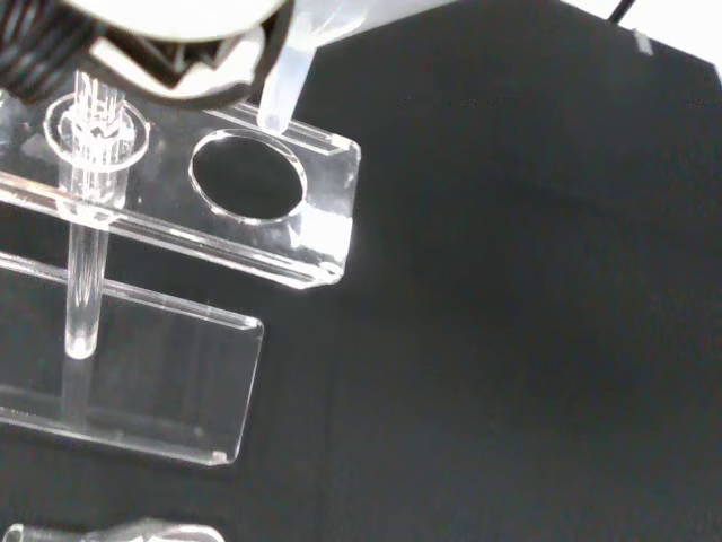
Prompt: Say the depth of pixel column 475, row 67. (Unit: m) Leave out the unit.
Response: 0.703

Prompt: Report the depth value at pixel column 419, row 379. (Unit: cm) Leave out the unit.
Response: 47.2

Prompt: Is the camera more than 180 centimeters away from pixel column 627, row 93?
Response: no

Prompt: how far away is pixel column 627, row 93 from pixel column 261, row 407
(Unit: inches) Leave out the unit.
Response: 23.2

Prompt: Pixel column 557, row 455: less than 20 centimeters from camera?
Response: no

